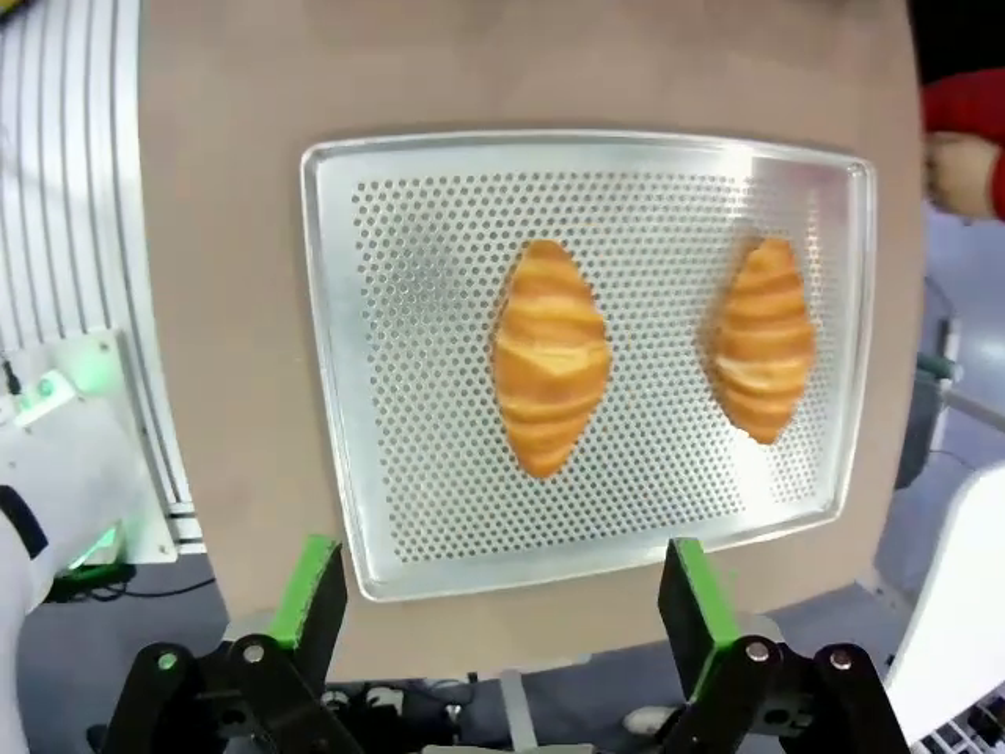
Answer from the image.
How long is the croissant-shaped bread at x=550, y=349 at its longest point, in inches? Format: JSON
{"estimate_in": 4.8}

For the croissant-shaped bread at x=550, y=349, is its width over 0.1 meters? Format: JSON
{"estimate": false}

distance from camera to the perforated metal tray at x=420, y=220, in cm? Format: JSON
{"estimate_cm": 32.8}

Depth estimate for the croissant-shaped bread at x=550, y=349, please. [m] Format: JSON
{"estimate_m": 0.313}

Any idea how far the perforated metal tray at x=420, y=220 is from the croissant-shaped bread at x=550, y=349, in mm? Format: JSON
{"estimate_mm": 110}

